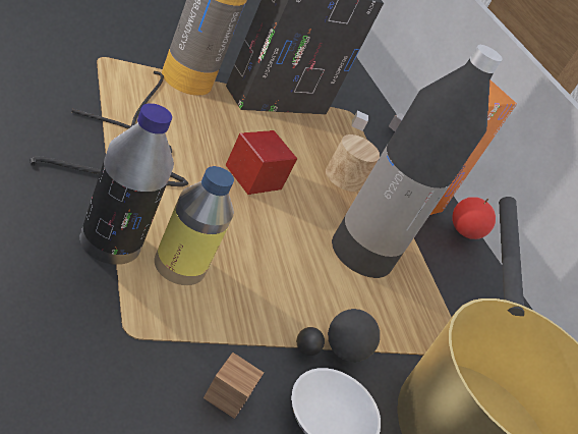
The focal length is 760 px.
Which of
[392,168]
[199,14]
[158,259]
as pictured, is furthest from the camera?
[199,14]

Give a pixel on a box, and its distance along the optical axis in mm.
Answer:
(302, 42), 1075 mm

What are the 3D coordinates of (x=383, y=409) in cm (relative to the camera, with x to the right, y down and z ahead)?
(10.0, 20.3, 80.0)

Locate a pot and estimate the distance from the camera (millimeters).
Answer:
(509,384), 888 millimeters

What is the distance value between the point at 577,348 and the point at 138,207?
494 millimetres

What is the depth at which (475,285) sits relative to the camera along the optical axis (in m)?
1.031

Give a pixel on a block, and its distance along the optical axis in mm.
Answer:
(261, 161), 945 mm

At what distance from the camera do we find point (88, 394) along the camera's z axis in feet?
2.225

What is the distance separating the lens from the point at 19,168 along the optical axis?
853mm

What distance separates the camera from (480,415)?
69.1 cm

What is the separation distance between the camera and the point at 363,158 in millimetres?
1045

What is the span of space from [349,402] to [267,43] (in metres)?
0.522

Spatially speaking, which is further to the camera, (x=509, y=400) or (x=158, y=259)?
(x=509, y=400)

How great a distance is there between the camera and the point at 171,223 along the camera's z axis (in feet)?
2.579

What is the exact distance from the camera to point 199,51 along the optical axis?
3.450ft

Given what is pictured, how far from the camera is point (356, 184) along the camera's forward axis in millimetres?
1071

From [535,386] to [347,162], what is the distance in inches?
15.15

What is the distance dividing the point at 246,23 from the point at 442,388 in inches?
32.40

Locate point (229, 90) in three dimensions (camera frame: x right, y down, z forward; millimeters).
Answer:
(-89, -191, 1143)

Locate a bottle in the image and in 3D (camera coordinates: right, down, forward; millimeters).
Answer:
(129, 188), at (-153, -27, 735)
